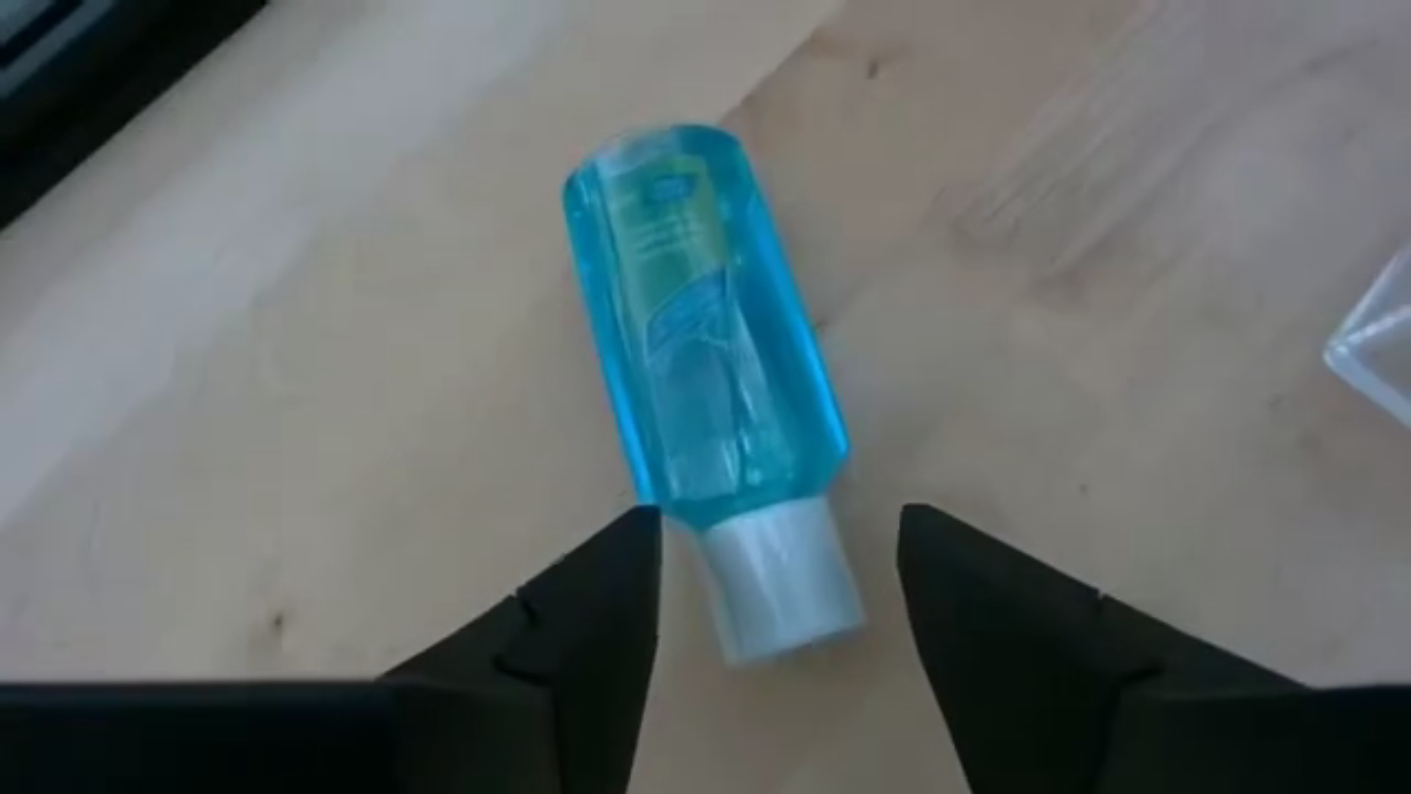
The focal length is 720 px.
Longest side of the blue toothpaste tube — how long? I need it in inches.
About 3.4 inches

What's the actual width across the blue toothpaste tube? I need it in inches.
About 1.3 inches

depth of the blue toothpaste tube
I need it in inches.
About 4.4 inches

